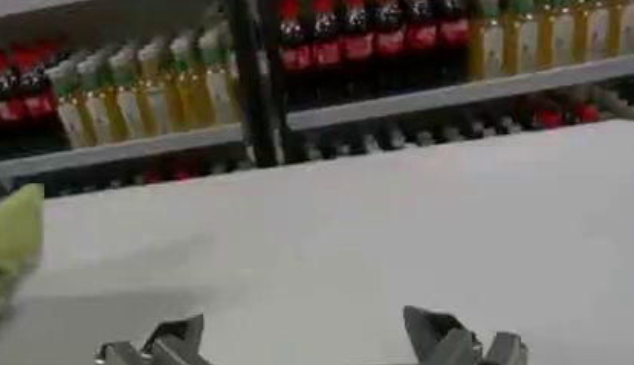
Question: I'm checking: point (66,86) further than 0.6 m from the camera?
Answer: yes

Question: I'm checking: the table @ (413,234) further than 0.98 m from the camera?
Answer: no

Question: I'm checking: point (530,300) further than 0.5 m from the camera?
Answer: no

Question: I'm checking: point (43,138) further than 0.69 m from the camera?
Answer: yes

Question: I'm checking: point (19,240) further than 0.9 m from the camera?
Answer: no

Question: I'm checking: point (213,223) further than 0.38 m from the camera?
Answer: yes

